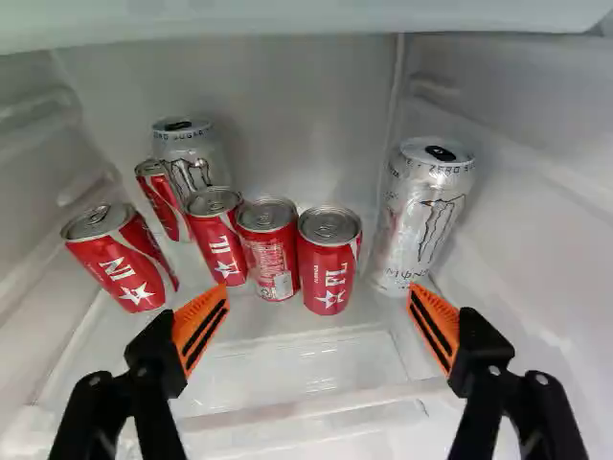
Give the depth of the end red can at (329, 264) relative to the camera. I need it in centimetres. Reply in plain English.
Its depth is about 19.2 cm.
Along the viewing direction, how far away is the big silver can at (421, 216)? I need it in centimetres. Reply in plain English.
It's roughly 18.2 cm from the lens.
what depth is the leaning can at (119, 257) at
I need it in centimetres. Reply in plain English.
19.5 cm from the camera.
